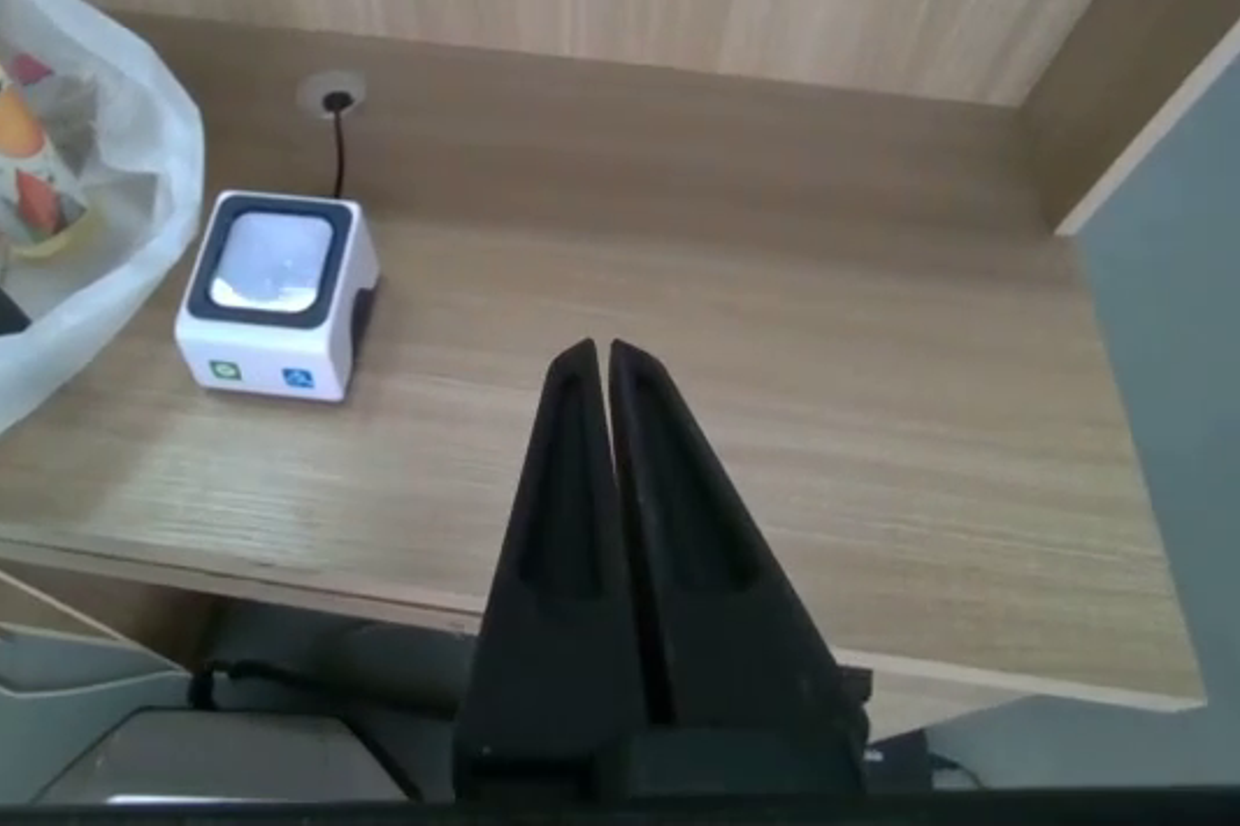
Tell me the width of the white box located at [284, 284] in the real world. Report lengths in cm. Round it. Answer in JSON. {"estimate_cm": 11}
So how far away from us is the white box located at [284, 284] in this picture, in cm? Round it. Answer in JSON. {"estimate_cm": 43}
